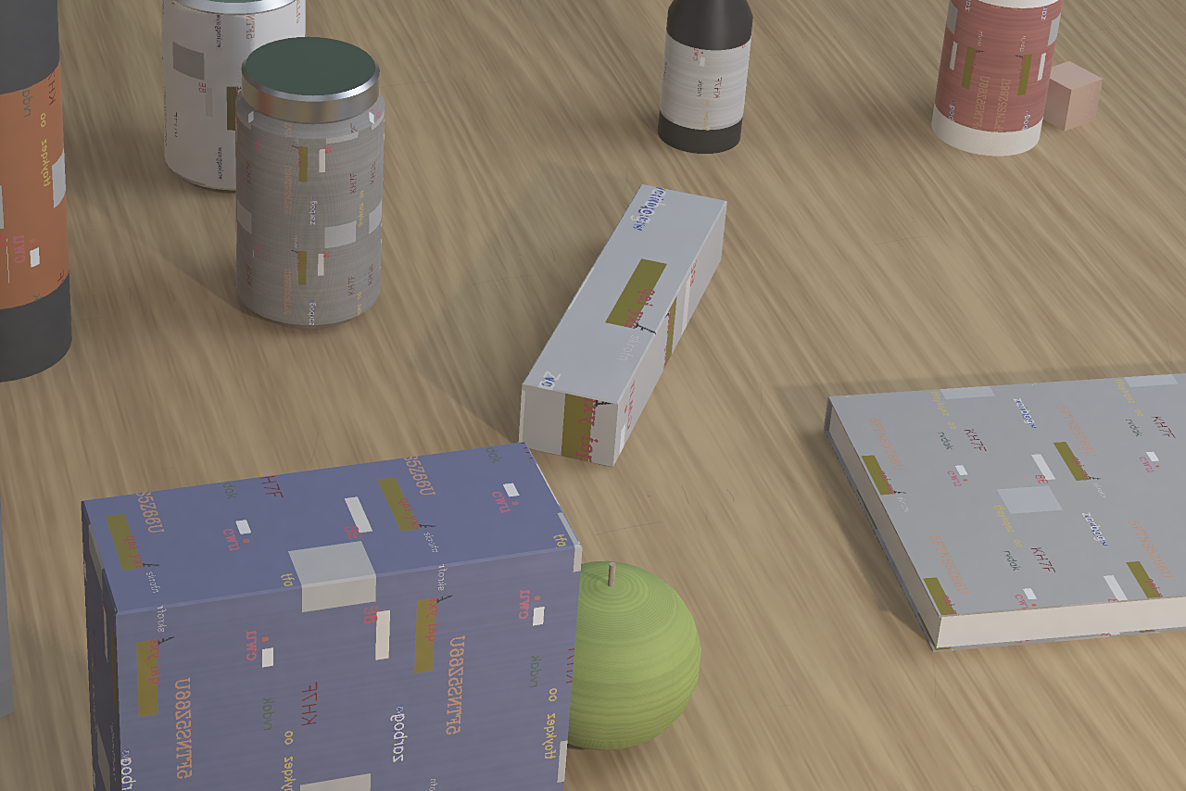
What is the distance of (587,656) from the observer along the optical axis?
1.084 meters

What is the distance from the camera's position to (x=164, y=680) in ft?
2.878

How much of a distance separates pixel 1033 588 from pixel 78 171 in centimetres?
58.0

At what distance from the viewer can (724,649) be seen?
3.890 ft

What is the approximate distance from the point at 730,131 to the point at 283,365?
0.330 meters

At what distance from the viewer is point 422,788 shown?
93.7cm

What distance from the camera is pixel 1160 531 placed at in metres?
1.244

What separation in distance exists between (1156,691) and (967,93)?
0.477 meters

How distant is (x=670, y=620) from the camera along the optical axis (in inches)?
43.24

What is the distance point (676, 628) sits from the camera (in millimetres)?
1099

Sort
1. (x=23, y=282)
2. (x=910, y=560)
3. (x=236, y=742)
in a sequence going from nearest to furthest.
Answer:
(x=236, y=742) < (x=910, y=560) < (x=23, y=282)

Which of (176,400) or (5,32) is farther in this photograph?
(176,400)

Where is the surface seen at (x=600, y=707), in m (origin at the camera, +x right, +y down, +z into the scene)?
(0.003, 0.120, 1.087)

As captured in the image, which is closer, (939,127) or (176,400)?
(176,400)

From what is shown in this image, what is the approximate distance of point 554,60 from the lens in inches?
64.43

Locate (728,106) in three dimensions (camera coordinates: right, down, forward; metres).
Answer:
(0.074, -0.158, 1.541)

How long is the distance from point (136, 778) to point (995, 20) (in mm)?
799
